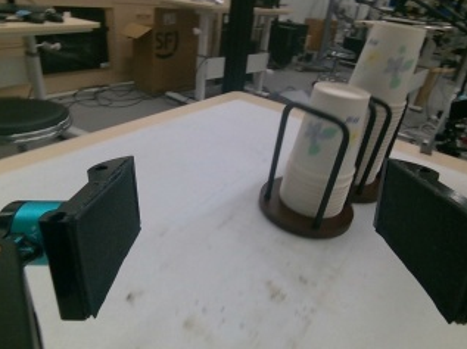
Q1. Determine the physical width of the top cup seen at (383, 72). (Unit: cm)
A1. 5.9 cm

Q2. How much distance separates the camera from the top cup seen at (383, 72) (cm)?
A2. 34.3 cm

